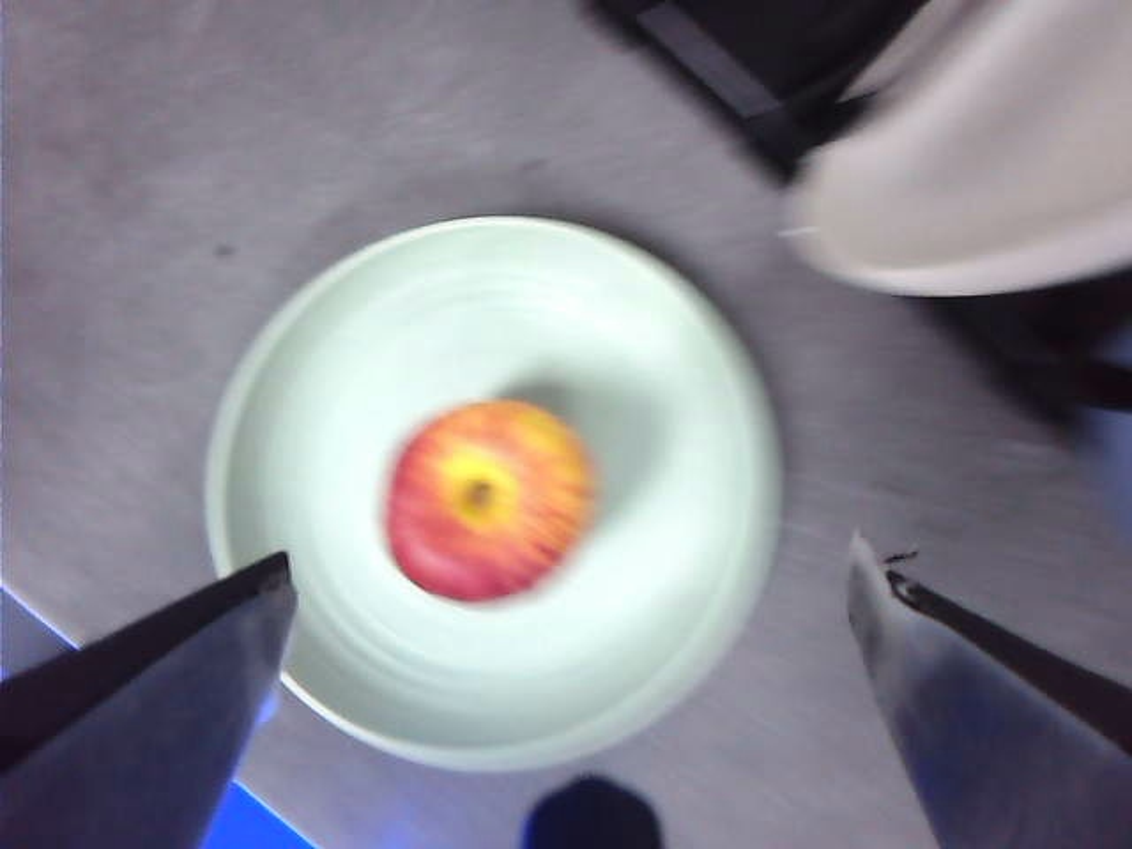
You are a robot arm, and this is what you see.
The depth of the apple located at (489,504) is ten inches.
